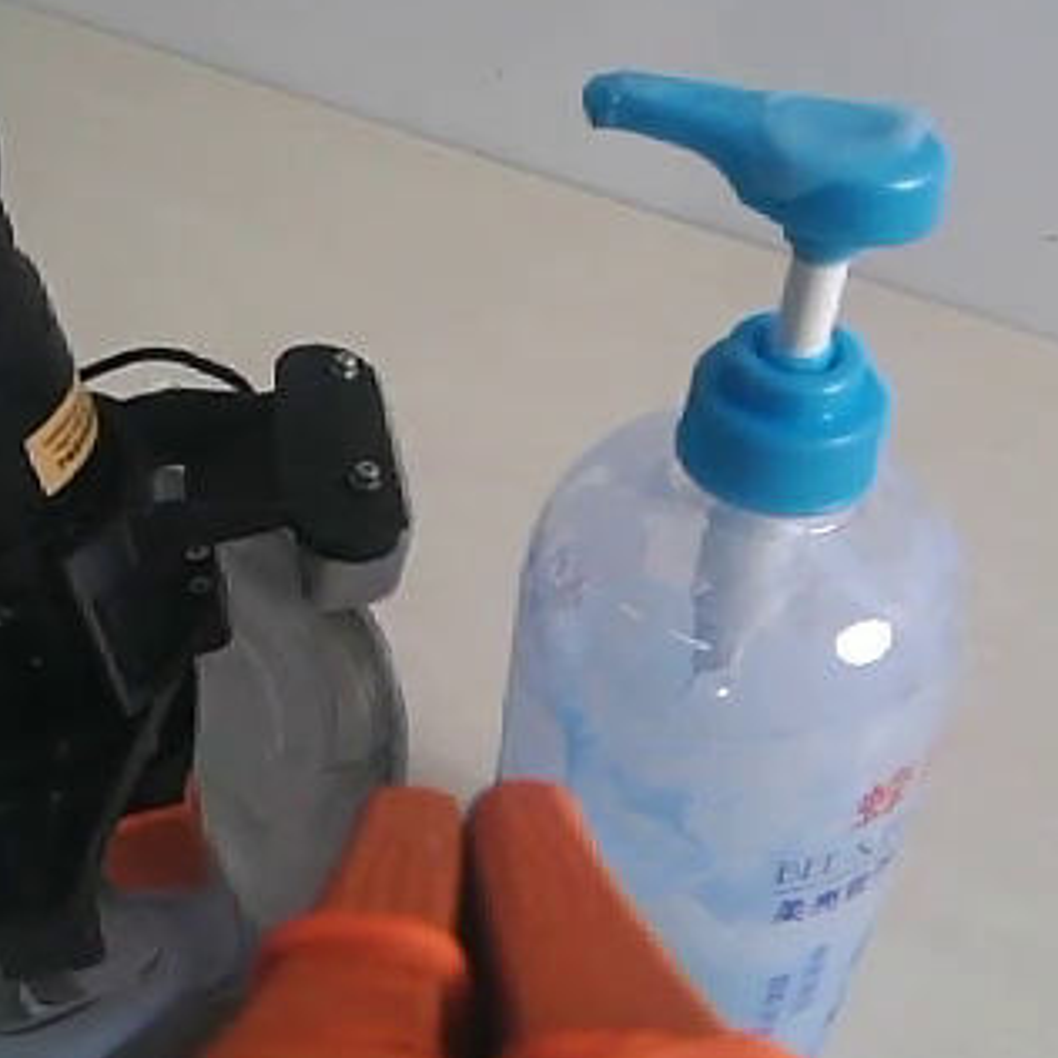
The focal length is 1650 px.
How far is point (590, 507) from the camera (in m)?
0.318
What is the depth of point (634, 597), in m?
0.306
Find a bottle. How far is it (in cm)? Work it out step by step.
Location: (734, 688)
Endpoints: (532, 538), (960, 595)
Size in the image = sqrt((960 - 532)^2 + (595 - 538)^2) = 432 px
Real size: about 8.2 cm
Depth = focal length * real size / size in the image = 1650 * 8.2 / 432 = 31.3 cm
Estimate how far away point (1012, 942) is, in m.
0.459
